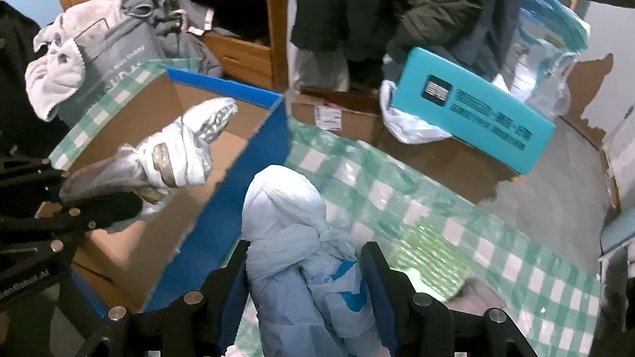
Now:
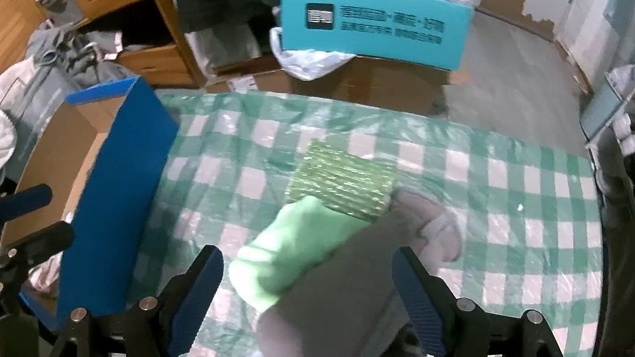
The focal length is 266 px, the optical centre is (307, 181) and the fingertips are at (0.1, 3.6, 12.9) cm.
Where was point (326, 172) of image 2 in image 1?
[425, 249]
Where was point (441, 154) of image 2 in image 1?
[505, 255]
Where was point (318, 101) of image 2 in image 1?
[429, 182]
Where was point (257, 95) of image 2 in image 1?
[378, 155]
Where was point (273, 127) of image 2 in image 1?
[388, 193]
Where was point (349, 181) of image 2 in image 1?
[440, 262]
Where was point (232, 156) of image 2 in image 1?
[348, 207]
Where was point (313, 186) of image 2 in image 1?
[413, 259]
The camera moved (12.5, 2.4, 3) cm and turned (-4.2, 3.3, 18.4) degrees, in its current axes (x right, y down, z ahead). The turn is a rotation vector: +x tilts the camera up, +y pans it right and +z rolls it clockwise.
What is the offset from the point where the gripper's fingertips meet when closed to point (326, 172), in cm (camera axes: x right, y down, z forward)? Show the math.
Match in image 1: (425, 249)
Lens distortion: too large to triangulate
Depth by eye: about 28.7 cm
Right of the camera = (x - centre x) * depth / focal length = (326 - 307) * 28.7 / 266 = 2.0 cm
Down from the camera = (y - centre y) * depth / focal length = (172 - 181) * 28.7 / 266 = -1.0 cm
From the fingertips = (right, down, depth) - fingertips = (2.0, -1.0, 28.7) - (0.1, 3.6, 12.9) = (1.9, -4.6, 15.8) cm
Between the fingers? no
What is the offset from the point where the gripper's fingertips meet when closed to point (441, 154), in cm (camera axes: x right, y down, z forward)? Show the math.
Match in image 1: (505, 255)
Lens distortion: too large to triangulate
Depth by eye: about 28.4 cm
Right of the camera: about 15.8 cm
Down from the camera: about -3.3 cm
From the fingertips = (right, down, depth) - fingertips = (15.8, -3.3, 28.4) - (0.1, 3.6, 12.9) = (15.7, -6.9, 15.5) cm
Between the fingers? no
